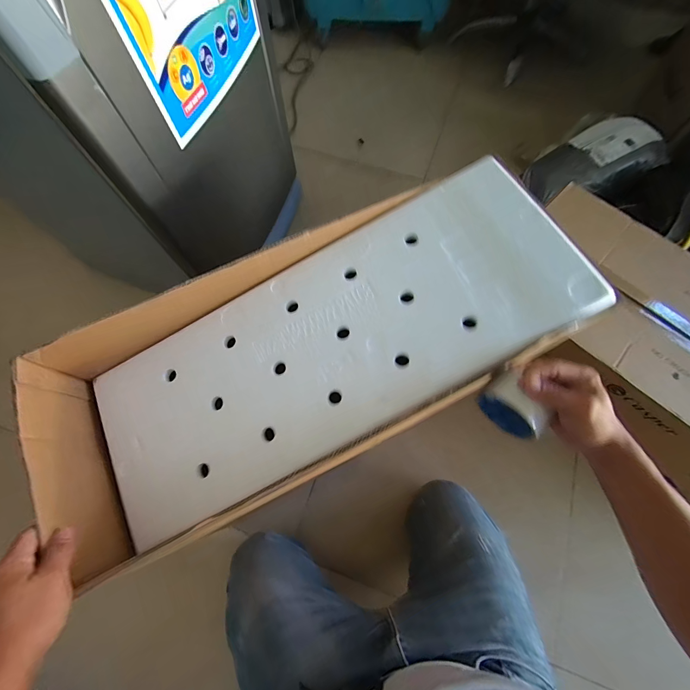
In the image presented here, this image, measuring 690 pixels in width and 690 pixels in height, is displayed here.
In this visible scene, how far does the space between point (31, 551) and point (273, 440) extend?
26.4 centimetres

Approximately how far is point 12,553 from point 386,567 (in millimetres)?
640

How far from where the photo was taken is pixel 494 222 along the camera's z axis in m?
0.477

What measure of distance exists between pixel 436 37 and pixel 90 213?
1503mm

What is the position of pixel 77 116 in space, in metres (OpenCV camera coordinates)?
(-0.346, -0.295, 0.426)

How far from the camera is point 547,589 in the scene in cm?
74.9

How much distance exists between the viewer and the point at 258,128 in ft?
2.539

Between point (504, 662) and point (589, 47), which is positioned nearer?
point (504, 662)

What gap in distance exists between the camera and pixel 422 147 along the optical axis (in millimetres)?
1220

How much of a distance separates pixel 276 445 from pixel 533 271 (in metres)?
0.428

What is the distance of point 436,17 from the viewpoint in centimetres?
122.4

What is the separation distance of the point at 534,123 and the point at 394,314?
121.8 centimetres

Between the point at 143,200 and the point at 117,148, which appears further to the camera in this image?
the point at 143,200

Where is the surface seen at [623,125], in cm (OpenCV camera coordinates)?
(69.5, -54.8, 82.2)

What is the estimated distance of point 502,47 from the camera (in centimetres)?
125.5

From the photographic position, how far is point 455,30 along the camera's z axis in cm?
136.6

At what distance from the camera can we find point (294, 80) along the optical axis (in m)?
1.339

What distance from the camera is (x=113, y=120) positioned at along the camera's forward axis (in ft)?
1.518

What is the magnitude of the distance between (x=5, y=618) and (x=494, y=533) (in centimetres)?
68.8

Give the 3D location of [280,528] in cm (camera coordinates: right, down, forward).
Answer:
(-14.7, 41.5, 74.6)

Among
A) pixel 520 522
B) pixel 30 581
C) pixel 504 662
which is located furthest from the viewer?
pixel 520 522

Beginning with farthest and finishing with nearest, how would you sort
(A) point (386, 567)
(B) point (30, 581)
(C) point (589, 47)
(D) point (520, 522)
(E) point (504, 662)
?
(C) point (589, 47), (D) point (520, 522), (A) point (386, 567), (E) point (504, 662), (B) point (30, 581)

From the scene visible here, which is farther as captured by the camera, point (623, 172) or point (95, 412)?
point (623, 172)
